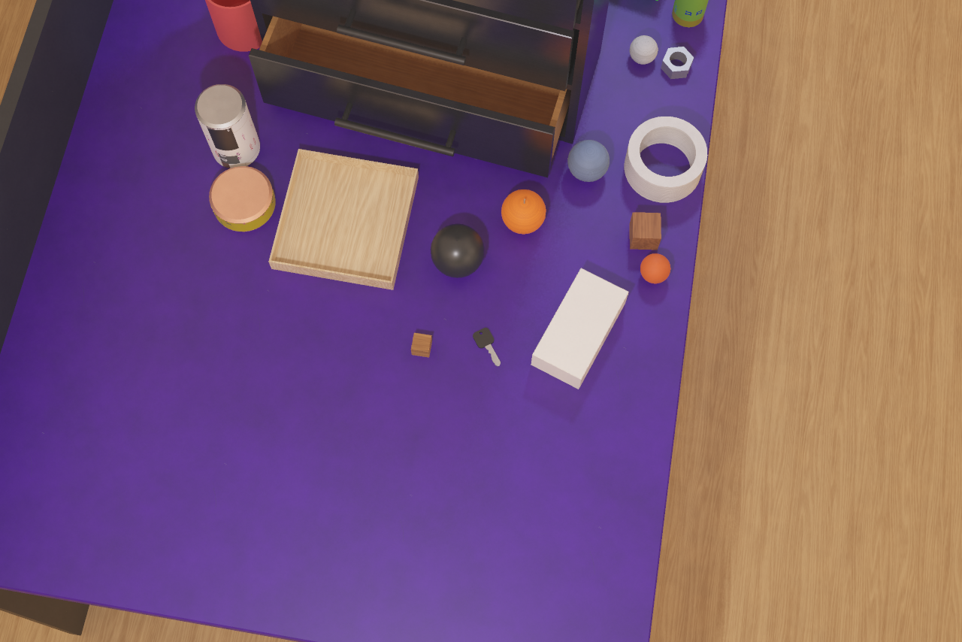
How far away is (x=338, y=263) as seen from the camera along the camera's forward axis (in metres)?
1.658

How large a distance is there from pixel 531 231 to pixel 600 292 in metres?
0.129

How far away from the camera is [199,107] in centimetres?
160.4

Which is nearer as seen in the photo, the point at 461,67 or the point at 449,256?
the point at 449,256

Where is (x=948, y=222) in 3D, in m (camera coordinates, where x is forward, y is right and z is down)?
(2.370, 0.895, -0.188)

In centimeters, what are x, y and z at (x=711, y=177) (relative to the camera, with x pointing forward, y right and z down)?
(240.2, 44.7, -27.8)

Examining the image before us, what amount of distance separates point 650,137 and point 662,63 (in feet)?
0.418

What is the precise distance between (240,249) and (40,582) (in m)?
0.492

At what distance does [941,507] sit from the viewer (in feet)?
7.157

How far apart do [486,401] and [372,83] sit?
17.21 inches

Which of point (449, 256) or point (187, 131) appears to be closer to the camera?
point (449, 256)

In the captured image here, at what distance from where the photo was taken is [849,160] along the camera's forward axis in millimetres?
2415

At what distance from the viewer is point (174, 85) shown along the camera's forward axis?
5.757 feet

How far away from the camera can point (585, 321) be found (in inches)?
62.51

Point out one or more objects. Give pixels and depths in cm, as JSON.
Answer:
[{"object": "block", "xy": [422, 345], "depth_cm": 159.7}]

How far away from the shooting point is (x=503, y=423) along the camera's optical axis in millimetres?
1586

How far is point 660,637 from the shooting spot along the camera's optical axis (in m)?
2.104

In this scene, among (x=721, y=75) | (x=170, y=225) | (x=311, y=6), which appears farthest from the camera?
(x=721, y=75)
